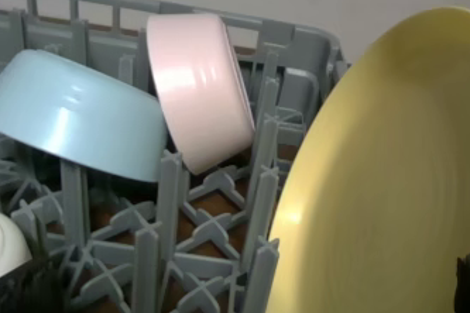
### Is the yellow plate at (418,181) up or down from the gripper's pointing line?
It's down.

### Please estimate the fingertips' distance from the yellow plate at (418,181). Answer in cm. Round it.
That's about 13 centimetres.

